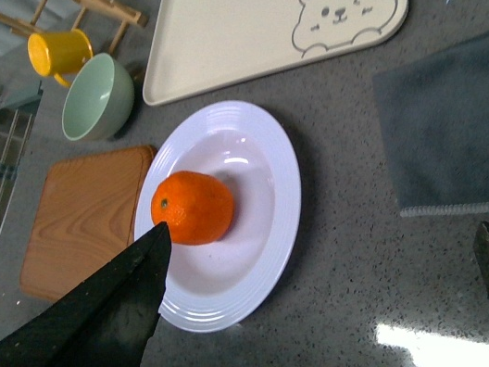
The orange seen at (194, 202) left of gripper?
=> Yes
Which direction on screen, down or up, brings the plate seen at (231, 140) to the orange seen at (194, 202)?
=> Down
As pictured, is the plate seen at (231, 140) to the left or the right of the gripper fingers?
=> Left
